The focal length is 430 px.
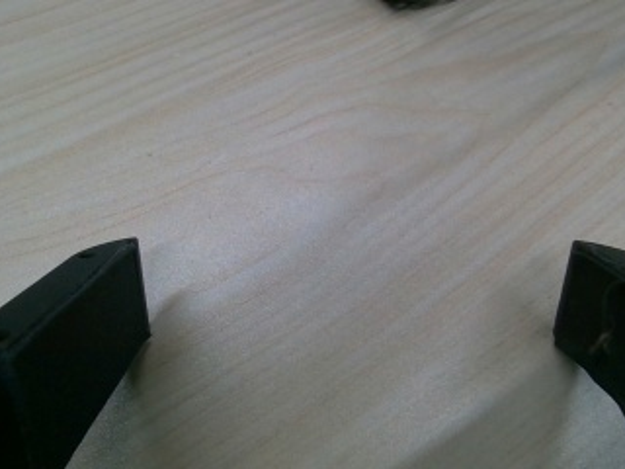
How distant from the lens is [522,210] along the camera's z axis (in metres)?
0.112

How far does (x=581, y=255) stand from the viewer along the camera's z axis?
0.077 meters

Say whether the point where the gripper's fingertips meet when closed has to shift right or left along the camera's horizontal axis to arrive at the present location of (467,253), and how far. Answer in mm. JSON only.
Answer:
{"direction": "right", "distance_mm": 29}

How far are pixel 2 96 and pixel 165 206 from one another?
0.070 m

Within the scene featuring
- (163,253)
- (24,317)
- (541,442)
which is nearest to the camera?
(24,317)

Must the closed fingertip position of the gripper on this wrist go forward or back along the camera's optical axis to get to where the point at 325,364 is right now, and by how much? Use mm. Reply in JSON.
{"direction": "back", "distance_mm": 18}

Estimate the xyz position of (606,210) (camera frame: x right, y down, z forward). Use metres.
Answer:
(0.078, -0.006, 0.111)

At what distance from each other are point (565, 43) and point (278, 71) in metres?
0.095

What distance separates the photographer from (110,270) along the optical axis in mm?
73

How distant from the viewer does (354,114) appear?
12.7 cm

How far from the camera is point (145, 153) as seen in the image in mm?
122

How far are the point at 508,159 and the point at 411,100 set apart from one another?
33mm

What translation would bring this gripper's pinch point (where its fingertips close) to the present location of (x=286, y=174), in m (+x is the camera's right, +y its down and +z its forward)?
(-0.017, -0.024, 0.004)

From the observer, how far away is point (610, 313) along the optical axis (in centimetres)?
7.0

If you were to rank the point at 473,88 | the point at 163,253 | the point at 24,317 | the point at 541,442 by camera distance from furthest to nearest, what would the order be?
the point at 473,88, the point at 163,253, the point at 541,442, the point at 24,317

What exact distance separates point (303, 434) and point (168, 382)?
3.2 centimetres

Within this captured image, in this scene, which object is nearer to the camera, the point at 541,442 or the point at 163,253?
the point at 541,442

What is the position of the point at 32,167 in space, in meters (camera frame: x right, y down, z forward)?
(-0.080, -0.019, 0.120)

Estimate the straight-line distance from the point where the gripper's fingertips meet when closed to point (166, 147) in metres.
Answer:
0.062

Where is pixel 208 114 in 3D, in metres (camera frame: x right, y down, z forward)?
(-0.032, -0.036, 0.128)

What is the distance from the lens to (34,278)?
4.11 inches

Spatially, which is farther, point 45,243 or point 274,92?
point 274,92

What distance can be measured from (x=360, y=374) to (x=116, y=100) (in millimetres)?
108

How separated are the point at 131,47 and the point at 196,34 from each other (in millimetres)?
22

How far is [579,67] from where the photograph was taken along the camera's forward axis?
0.440ft

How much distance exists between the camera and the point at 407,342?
9.7 centimetres
